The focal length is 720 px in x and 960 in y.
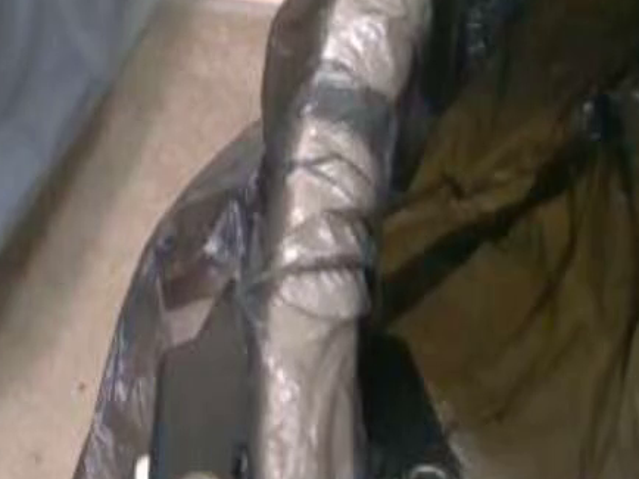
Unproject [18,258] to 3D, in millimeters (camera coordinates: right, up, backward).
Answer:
(-335, -15, -758)

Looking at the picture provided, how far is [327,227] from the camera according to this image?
0.11m

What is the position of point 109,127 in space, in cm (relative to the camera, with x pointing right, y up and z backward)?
(-26.8, 10.6, -89.1)

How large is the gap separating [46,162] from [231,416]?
2.014 ft

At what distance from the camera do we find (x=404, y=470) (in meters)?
0.11

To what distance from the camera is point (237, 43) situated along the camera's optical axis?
1.01 m

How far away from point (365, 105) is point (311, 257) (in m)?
0.02

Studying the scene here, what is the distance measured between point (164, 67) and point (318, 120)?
0.90 m

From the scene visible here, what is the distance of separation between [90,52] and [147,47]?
0.26 metres

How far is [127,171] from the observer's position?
83.9 centimetres

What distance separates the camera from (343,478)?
99 millimetres

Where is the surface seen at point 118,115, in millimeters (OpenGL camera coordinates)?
(-261, 119, -908)

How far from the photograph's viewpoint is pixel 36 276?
2.442 ft

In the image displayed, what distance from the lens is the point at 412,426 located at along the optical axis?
0.373 ft

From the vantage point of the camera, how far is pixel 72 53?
70.9cm

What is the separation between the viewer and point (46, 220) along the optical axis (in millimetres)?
791
